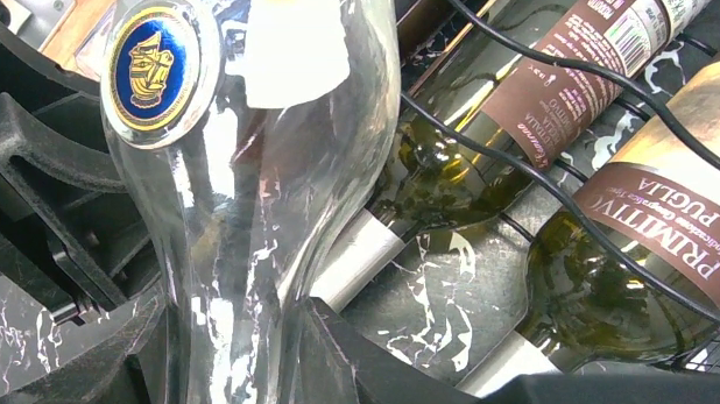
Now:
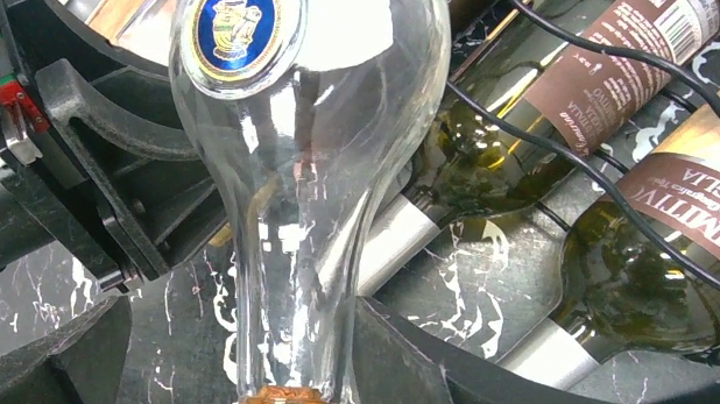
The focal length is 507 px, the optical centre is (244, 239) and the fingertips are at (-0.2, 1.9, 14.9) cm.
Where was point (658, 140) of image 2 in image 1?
[616, 148]
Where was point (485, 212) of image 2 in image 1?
[450, 225]
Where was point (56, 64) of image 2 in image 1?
out of view
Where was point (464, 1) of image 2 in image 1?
[421, 14]
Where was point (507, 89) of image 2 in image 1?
[465, 100]
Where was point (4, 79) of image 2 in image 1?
out of view
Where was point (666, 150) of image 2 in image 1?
[622, 160]
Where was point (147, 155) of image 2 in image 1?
[97, 189]
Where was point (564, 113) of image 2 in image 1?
[521, 124]
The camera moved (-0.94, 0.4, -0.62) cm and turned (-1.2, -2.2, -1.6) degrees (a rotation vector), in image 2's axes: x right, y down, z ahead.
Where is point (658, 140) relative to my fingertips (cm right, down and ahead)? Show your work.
Match in image 1: (616, 148)
Lens distortion: small
With the camera's turn undone = (616, 148) rotated by (1.2, 2.2, 1.6) degrees = (651, 145)
Disparity in x = 651 - 658 = -7 px, too small to triangulate
Depth ≈ 26.3 cm
Right of the camera ≈ 21.8 cm
Down from the camera ≈ -5.2 cm
From the fingertips = (right, down, depth) - fingertips = (21.8, -5.2, 26.3) - (-0.2, 1.9, 14.9) = (22.0, -7.1, 11.4) cm
Would the fingertips close on that exact spot? no
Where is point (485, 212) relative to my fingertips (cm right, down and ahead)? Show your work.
Match in image 1: (450, 225)
Lens distortion: small, but the shift is too small to rely on once the turn is undone
Depth ≈ 24.7 cm
Right of the camera = (x - centre x) · depth / focal length = (485 - 244) · 24.7 / 507 = 11.7 cm
Down from the camera = (y - centre y) · depth / focal length = (212 - 239) · 24.7 / 507 = -1.3 cm
From the fingertips = (right, down, depth) - fingertips = (11.7, -1.3, 24.7) - (-0.2, 1.9, 14.9) = (11.9, -3.2, 9.8) cm
Would the fingertips close on that exact spot? no
